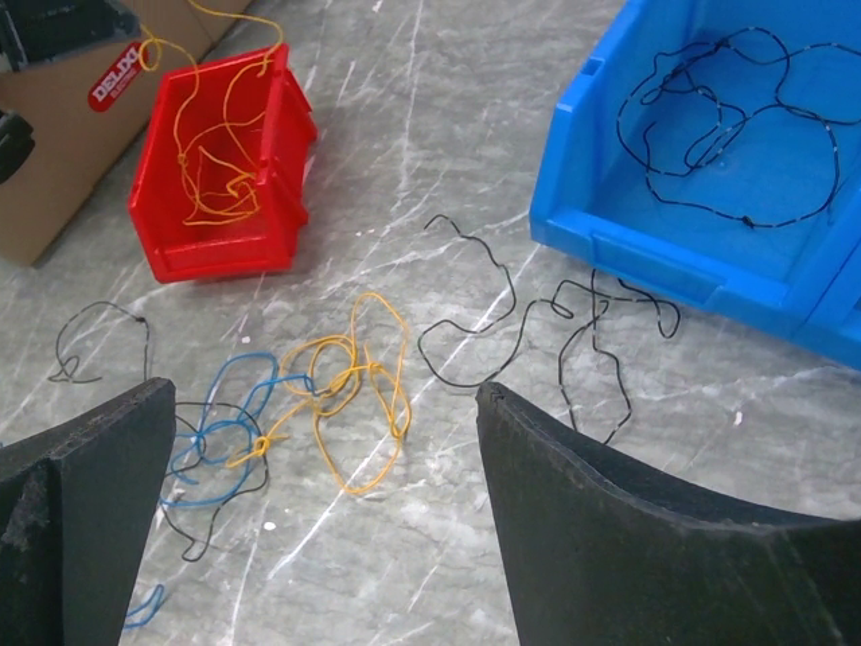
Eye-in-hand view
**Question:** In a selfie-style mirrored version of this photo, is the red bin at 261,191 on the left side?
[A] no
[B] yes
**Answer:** A

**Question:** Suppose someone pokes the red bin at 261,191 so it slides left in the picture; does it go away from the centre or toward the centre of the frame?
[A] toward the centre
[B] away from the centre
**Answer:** B

